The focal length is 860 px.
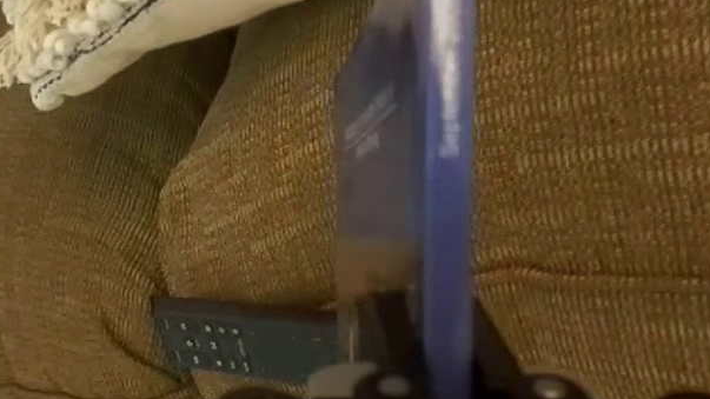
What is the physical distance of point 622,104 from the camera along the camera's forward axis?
35.9 cm

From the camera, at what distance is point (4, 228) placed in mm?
601

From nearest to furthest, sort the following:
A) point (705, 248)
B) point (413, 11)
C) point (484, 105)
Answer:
point (413, 11) → point (705, 248) → point (484, 105)

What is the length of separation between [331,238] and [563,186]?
0.128 m

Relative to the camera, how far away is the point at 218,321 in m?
0.480

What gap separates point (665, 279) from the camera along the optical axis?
1.190 feet

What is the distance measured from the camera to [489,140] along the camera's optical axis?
39.4 centimetres

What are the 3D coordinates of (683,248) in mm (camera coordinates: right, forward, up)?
(129, 358, -20)

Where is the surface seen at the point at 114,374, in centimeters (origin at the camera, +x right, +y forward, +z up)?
(-16.3, 56.6, -11.9)

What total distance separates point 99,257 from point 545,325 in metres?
0.301

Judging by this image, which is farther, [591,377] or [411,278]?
[591,377]

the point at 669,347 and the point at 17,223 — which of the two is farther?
the point at 17,223

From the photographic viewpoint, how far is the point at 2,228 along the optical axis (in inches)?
23.74

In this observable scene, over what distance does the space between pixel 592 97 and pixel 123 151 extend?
13.67 inches

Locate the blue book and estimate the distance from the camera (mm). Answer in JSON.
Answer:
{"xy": [445, 73], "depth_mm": 136}

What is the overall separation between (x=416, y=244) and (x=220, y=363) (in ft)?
1.202

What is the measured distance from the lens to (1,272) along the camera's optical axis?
603 millimetres

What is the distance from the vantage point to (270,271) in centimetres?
47.7
